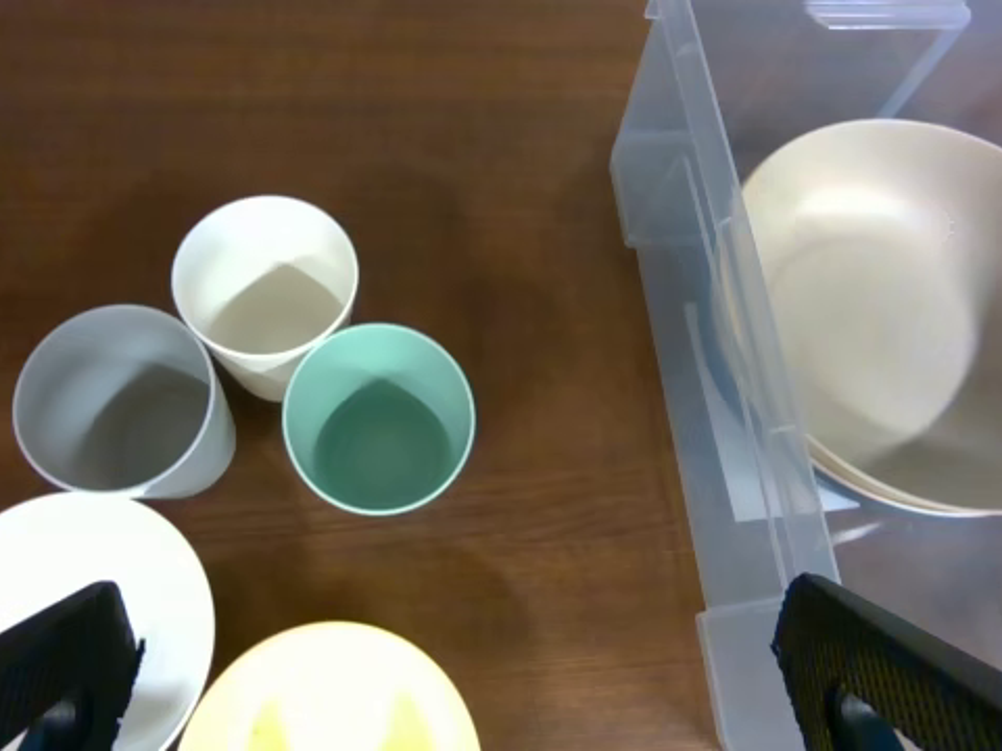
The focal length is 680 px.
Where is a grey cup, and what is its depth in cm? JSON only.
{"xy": [120, 409], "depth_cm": 32.3}
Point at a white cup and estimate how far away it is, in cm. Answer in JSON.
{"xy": [264, 261], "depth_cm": 33.1}
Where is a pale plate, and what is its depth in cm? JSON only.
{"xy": [65, 541], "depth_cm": 29.2}
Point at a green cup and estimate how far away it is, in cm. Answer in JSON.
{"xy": [380, 403], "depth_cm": 34.2}
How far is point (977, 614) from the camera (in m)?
0.346
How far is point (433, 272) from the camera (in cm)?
38.6
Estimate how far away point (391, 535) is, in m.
0.337
